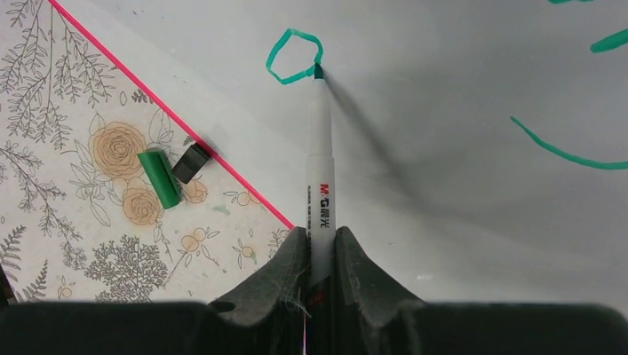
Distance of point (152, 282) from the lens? 28.4 centimetres
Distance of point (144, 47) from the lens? 20.8 centimetres
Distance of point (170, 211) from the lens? 27.5 centimetres
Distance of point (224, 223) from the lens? 27.6 centimetres
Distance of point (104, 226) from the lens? 27.7 centimetres
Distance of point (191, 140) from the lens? 26.7 centimetres
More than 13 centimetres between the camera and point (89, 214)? yes
